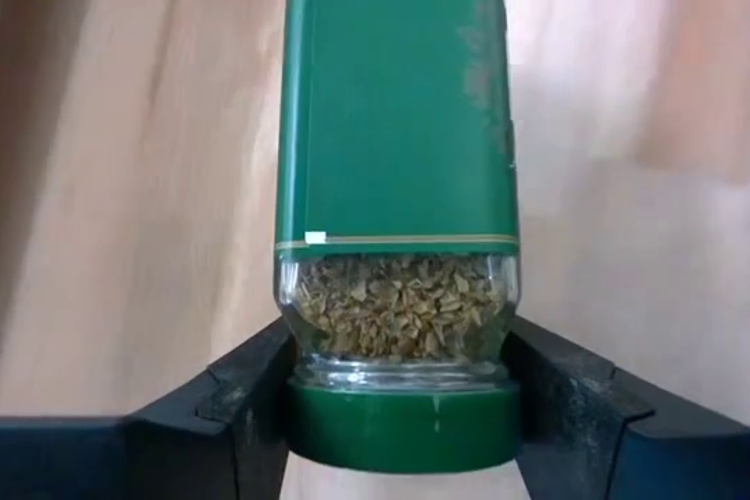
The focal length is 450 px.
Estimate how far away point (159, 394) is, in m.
0.134
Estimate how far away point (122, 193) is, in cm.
13.8
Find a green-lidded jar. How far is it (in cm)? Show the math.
Location: (395, 270)
Endpoints: (275, 235), (517, 235)
Size in the image = 517 − 275 = 242 px
Actual size ≈ 4.2 cm
Depth = focal length × actual size ÷ size in the image = 450 × 4.2 ÷ 242 = 7.8 cm
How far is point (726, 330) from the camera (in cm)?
12.3
